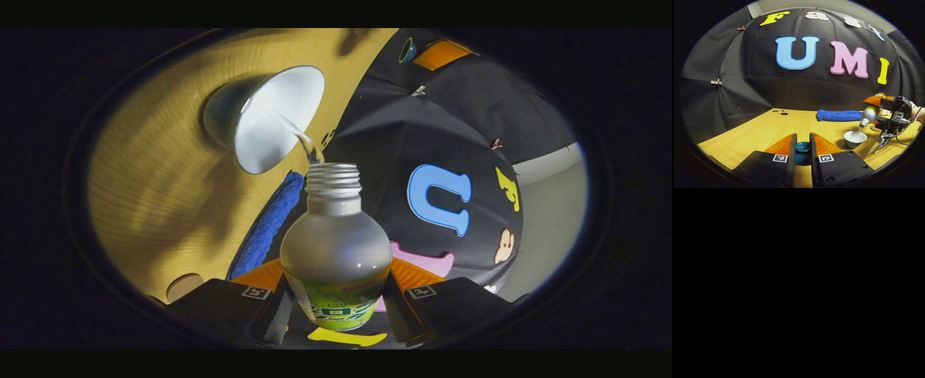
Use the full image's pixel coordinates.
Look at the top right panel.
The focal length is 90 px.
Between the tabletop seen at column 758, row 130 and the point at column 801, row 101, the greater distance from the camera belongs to the point at column 801, row 101.
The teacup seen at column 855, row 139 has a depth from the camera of 19cm.
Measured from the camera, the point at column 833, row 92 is 63cm away.
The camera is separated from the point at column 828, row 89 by 63cm.
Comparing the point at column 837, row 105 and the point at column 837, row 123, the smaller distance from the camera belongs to the point at column 837, row 123.
